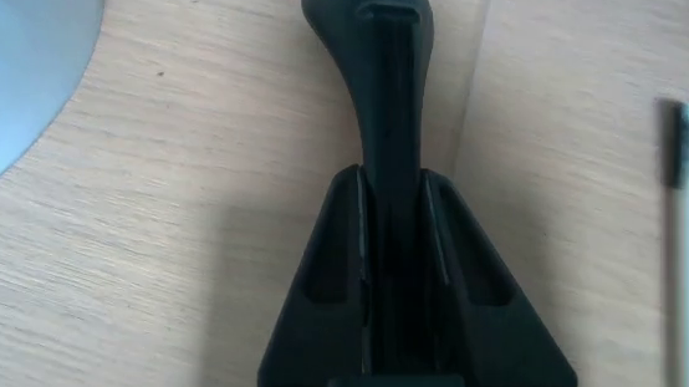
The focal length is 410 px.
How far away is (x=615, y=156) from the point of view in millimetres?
139

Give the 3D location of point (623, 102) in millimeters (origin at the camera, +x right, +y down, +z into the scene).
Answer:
(102, -33, 143)

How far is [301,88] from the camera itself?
14.8 cm

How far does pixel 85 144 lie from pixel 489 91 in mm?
145

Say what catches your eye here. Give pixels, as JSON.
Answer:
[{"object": "black handle", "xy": [366, 25]}]

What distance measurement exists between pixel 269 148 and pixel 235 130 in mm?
14

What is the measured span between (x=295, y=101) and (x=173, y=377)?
0.335ft

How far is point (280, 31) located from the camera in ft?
0.500

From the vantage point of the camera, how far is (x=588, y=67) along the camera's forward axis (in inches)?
5.78

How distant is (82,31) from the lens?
14.5 centimetres

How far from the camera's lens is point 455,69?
0.149 m

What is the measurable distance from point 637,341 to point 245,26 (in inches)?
6.90

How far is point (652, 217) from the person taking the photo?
0.441ft

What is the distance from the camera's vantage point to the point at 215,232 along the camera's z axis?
0.459 ft

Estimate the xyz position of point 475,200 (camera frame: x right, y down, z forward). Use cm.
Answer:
(4.5, 0.3, 13.9)
